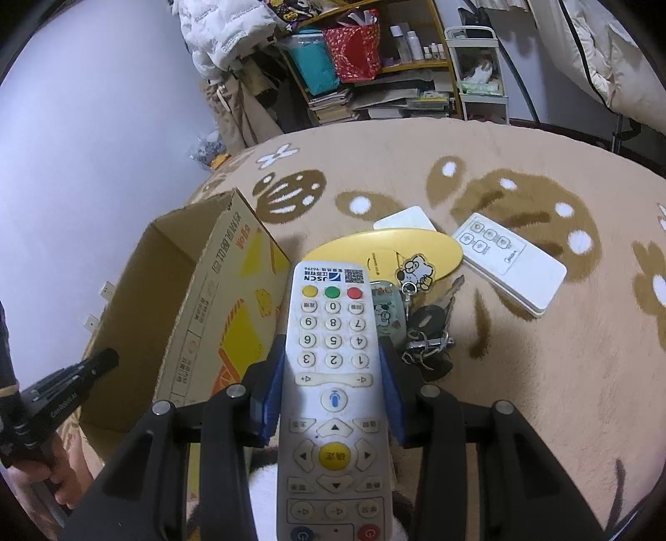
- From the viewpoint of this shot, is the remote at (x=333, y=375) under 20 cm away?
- yes
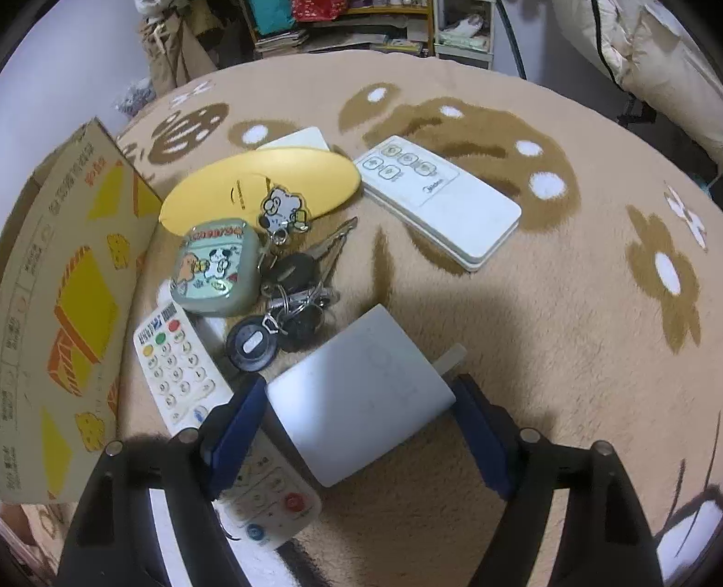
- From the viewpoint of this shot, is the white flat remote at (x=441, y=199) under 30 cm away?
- yes
